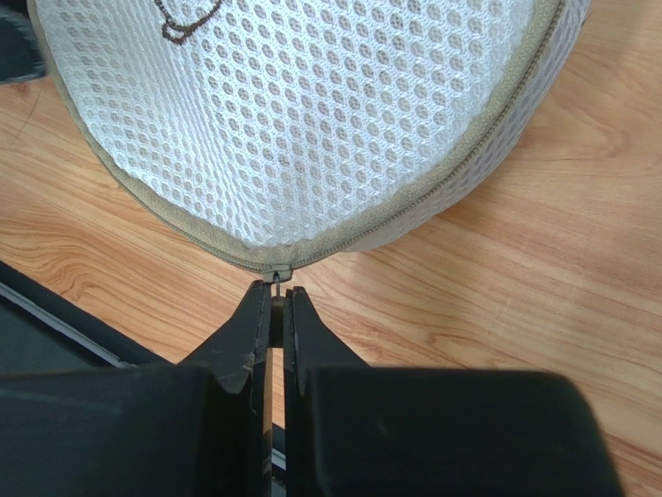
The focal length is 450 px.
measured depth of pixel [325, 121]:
4.8 inches.
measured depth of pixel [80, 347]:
10.3 inches.
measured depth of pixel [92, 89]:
5.6 inches.
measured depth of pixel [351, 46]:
4.4 inches.
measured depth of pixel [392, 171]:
4.8 inches.
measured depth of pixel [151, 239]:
9.1 inches.
